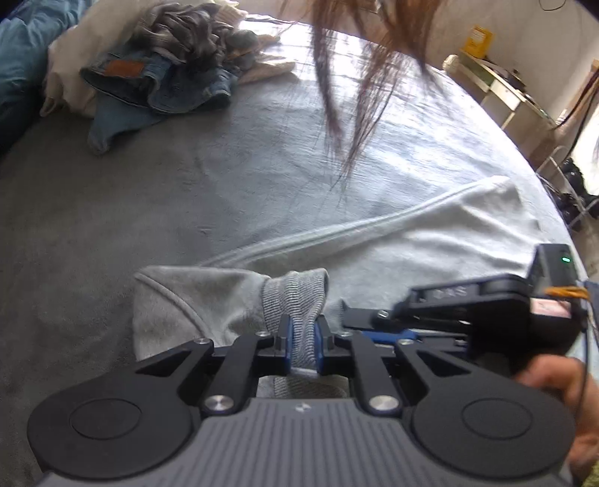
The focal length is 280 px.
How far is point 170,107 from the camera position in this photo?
1.346 ft

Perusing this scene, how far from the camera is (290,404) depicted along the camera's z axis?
0.204 feet

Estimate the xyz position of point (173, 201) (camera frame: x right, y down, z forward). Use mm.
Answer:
(-169, -76, 343)

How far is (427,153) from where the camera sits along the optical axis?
502 millimetres

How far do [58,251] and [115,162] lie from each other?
168 millimetres

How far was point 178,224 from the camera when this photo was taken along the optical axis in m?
0.327

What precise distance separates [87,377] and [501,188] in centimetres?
75.7

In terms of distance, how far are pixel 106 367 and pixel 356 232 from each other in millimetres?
325

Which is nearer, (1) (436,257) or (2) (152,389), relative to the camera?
(2) (152,389)

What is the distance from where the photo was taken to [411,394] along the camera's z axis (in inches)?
2.91

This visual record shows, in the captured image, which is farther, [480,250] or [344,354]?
[480,250]

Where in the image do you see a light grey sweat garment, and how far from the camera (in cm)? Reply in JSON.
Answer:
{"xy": [412, 240], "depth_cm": 35.5}

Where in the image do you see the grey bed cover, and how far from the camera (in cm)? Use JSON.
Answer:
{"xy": [150, 195], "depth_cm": 34.0}

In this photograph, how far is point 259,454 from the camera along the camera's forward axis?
46 mm

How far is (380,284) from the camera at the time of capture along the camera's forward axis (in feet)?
1.004

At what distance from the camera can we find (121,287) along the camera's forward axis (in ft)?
0.882

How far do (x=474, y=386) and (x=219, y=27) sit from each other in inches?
26.68

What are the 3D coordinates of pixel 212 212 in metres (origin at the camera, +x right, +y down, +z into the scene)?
(-0.113, -0.060, 0.348)

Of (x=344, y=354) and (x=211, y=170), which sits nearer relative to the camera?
(x=344, y=354)
